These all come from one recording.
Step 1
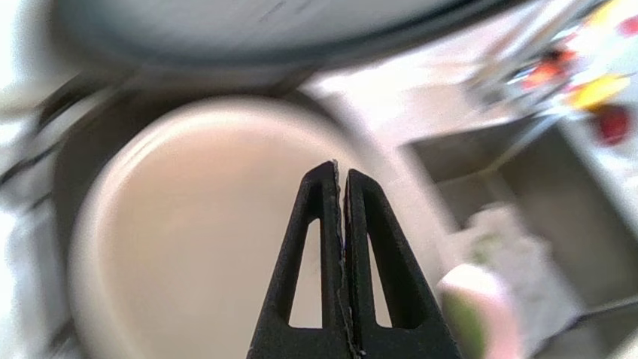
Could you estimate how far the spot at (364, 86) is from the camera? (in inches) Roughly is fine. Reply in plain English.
Somewhere near 32 inches.
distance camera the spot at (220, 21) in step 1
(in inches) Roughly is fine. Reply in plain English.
It's about 11 inches away.
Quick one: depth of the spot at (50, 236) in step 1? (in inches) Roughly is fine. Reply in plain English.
Around 11 inches.
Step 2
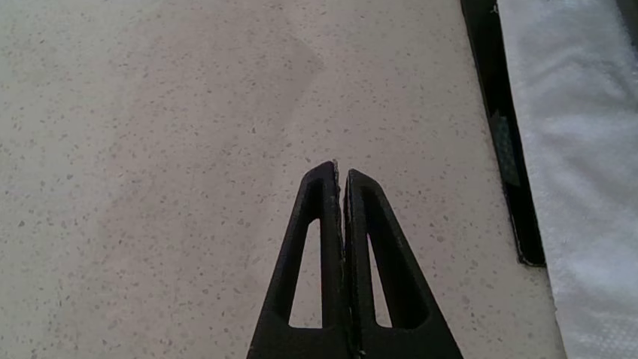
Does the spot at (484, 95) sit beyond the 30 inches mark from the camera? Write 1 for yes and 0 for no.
0
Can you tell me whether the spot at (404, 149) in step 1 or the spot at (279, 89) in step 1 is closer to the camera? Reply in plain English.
That would be the spot at (279, 89) in step 1.
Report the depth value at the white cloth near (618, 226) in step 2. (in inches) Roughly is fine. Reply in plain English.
That's 13 inches.
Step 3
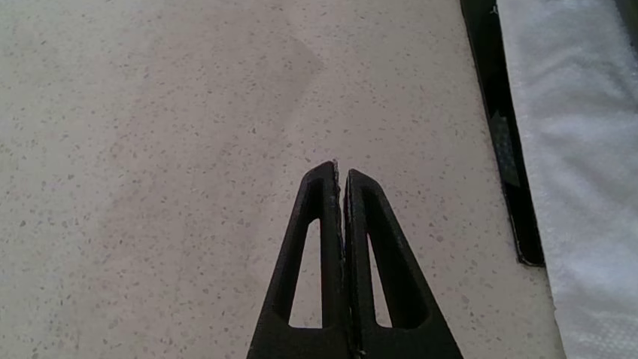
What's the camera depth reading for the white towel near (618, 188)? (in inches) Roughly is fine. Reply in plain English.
14 inches from the camera.
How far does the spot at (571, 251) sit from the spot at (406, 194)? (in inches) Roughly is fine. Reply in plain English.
Roughly 4 inches in a straight line.
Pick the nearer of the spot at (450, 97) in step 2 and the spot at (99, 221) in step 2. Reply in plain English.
The spot at (99, 221) in step 2, by the look of it.
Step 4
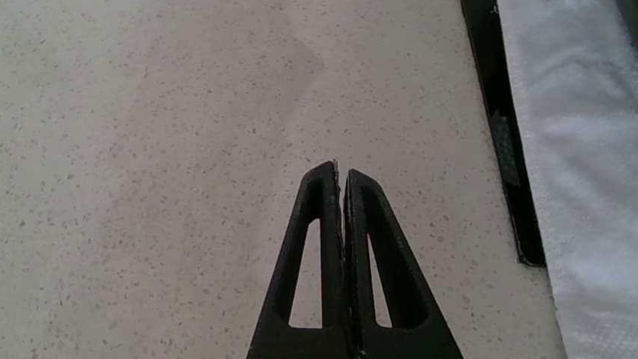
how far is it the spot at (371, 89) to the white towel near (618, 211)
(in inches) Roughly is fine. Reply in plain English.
Somewhere around 8 inches.
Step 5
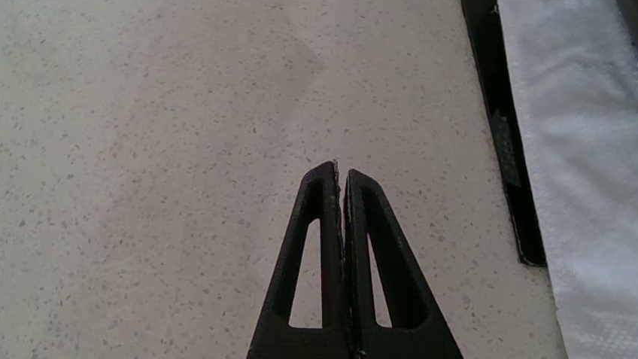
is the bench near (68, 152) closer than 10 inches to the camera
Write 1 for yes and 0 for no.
0
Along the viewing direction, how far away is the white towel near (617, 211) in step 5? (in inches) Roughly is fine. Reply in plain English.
That's 13 inches.
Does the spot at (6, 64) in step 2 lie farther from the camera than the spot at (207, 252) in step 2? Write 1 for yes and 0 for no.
1
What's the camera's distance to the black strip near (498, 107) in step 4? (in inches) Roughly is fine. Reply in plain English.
Close to 15 inches.
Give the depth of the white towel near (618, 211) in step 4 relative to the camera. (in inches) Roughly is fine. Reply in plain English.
Somewhere near 13 inches.
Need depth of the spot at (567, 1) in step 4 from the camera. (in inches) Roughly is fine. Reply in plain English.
The spot at (567, 1) in step 4 sits about 18 inches away.
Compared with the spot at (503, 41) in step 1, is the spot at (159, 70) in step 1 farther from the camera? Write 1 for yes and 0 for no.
0
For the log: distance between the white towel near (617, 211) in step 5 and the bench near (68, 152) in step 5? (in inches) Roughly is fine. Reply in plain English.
15 inches
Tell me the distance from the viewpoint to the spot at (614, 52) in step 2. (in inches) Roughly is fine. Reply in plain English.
Somewhere near 16 inches.
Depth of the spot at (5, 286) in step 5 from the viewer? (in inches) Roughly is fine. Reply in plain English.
It's 12 inches away.
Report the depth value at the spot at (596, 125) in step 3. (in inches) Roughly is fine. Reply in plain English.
Roughly 15 inches from the viewpoint.
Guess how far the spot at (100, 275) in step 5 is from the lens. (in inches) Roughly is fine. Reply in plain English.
Its depth is about 12 inches.
